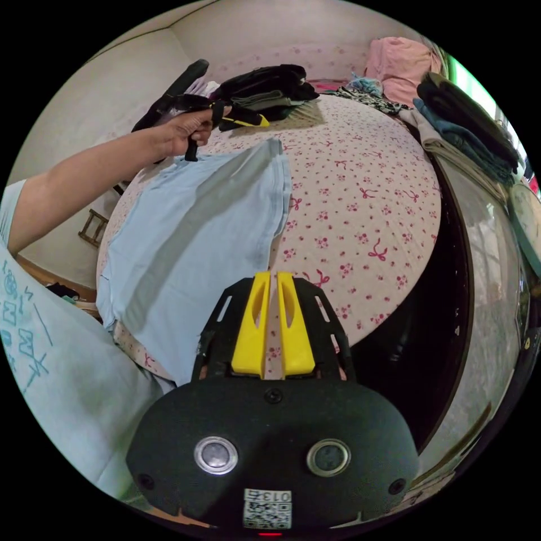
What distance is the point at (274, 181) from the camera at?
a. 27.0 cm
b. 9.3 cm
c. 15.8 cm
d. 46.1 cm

a

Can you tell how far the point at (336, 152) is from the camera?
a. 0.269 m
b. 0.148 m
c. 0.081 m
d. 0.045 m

a

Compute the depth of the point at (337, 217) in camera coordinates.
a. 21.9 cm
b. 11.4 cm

a

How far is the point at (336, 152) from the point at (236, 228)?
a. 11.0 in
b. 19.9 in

a

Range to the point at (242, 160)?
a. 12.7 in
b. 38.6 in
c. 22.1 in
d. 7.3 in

a

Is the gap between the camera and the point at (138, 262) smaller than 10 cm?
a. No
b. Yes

a

